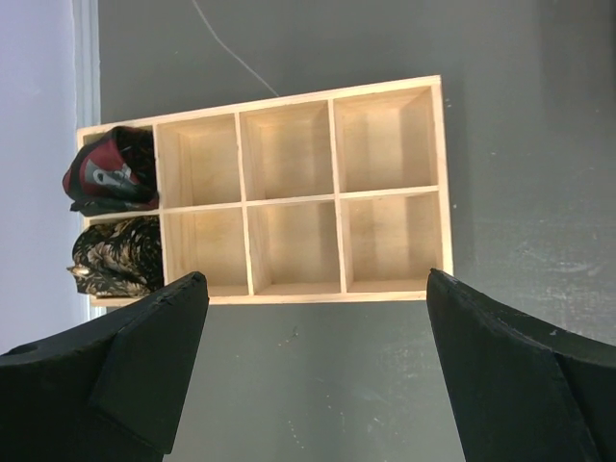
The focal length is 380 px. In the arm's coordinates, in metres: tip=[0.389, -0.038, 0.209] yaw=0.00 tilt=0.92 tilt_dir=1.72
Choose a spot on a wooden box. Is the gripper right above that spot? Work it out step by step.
Wooden box: at (302, 197)
Where the gripper would land: (361, 259)
Error right in the picture ≈ -0.038 m
Error up in the picture ≈ 0.049 m
Picture right, in the arm's axes = (cos(yaw), sin(yaw)) = (cos(0.00), sin(0.00)) = (1.000, 0.000)
Picture up, in the arm's axes = (-sin(yaw), cos(yaw)) = (0.000, 1.000)
Move = error right × picture right + error up × picture up = -0.038 × (1.000, 0.000) + 0.049 × (0.000, 1.000) = (-0.038, 0.049) m
Target = tip + move = (0.389, -0.038) + (-0.038, 0.049) = (0.351, 0.011) m
Distance to move = √((-0.038)² + 0.049²) = 0.062 m
Lined up (within 0.02 m)? 0.062 ≥ 0.02, so no
